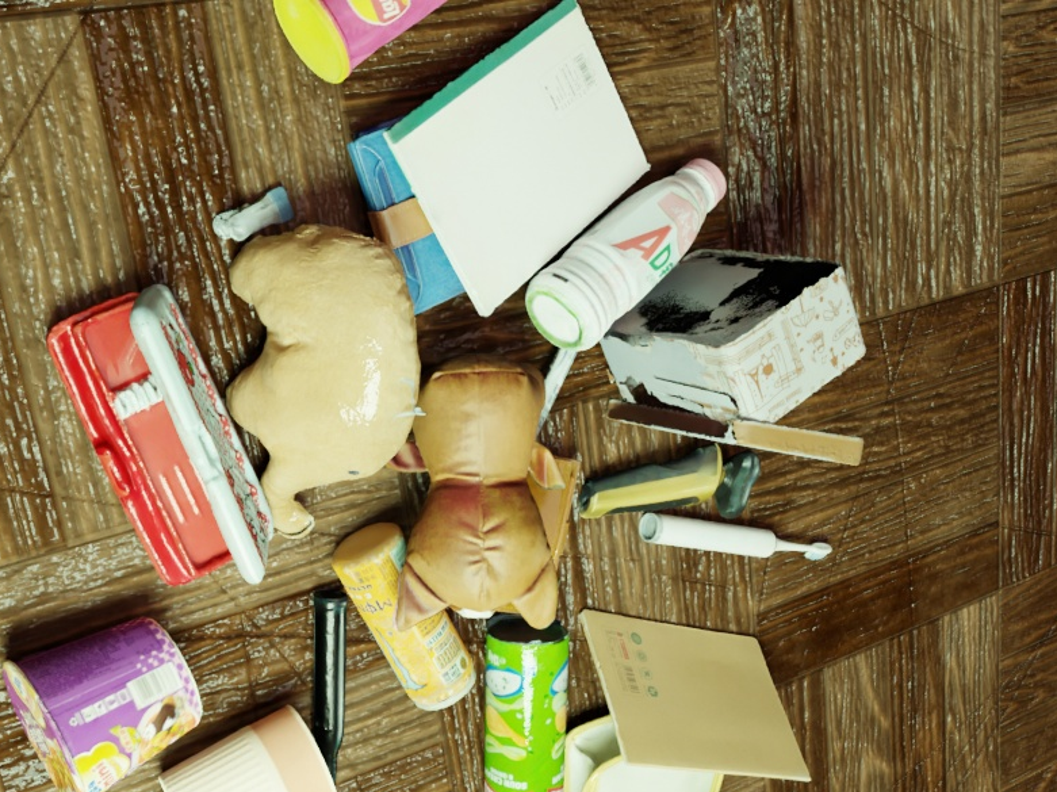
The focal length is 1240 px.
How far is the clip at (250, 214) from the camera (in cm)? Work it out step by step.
Edge pixels: (215, 234), (290, 200)
True size: about 5.6 cm
Apparent size = sqrt((290 - 215)^2 + (234 - 200)^2) = 82 px
Distance from the camera = focal length * true size / apparent size = 1240 * 5.6 / 82 = 84.7 cm
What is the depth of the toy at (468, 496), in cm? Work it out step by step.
Edge pixels: (480, 358), (478, 612)
True size: about 18.5 cm
Apparent size = sqrt((480 - 478)^2 + (612 - 358)^2) = 254 px
Distance from the camera = focal length * true size / apparent size = 1240 * 18.5 / 254 = 90.3 cm
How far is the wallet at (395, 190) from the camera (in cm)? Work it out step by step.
Edge pixels: (364, 132), (438, 305)
True size: about 13.6 cm
Apparent size = sqrt((438 - 364)^2 + (305 - 132)^2) = 188 px
Distance from the camera = focal length * true size / apparent size = 1240 * 13.6 / 188 = 89.7 cm
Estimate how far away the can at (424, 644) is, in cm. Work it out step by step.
Edge pixels: (357, 531), (454, 704)
True size: about 15.1 cm
Apparent size = sqrt((454 - 357)^2 + (704 - 531)^2) = 198 px
Distance from the camera = focal length * true size / apparent size = 1240 * 15.1 / 198 = 94.6 cm
